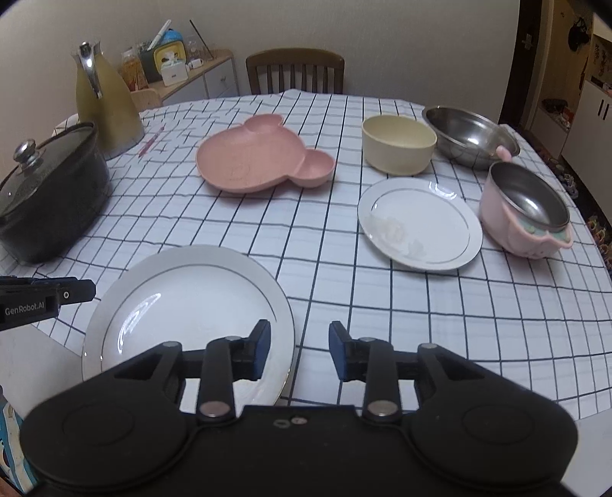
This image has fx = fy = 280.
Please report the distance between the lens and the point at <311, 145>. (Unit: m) 0.448 metres
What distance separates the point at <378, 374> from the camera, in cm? 7.2 centimetres
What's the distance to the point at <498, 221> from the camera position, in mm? 263 millimetres
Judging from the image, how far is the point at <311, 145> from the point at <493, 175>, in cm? 28.9 centimetres
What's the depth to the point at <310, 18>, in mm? 868 millimetres
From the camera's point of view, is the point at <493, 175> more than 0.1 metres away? yep
